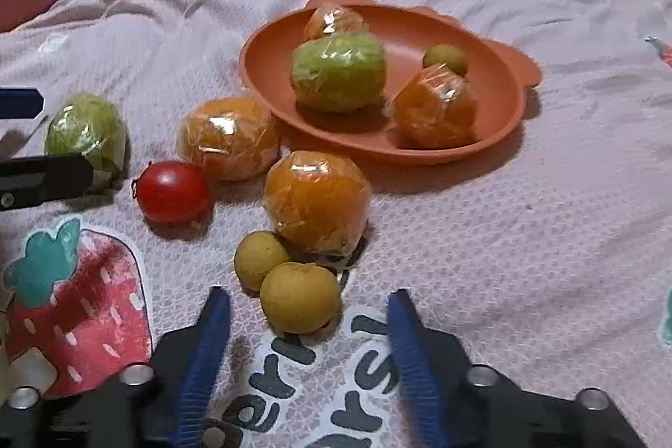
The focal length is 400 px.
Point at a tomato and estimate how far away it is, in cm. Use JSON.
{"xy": [170, 192], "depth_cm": 15.9}
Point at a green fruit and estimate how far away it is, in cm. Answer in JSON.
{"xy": [441, 54], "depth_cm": 20.4}
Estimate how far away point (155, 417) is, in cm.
6.7
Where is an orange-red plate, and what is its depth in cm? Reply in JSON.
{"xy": [502, 72], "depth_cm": 19.3}
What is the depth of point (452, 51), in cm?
20.3
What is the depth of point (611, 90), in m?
0.196
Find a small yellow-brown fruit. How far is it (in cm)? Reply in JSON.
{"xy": [300, 298], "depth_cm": 12.8}
